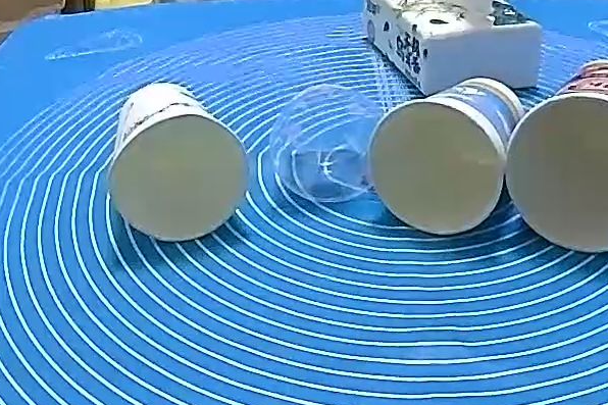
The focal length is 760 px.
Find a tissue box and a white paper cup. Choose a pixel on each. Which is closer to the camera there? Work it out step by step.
Tissue box: at (427, 36), depth: about 48.0 cm
White paper cup: at (178, 174), depth: about 36.5 cm
Compare the depths: 36.5 < 48.0
Answer: white paper cup
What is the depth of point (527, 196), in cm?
36.5
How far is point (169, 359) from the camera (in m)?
0.319
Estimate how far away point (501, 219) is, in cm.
39.2
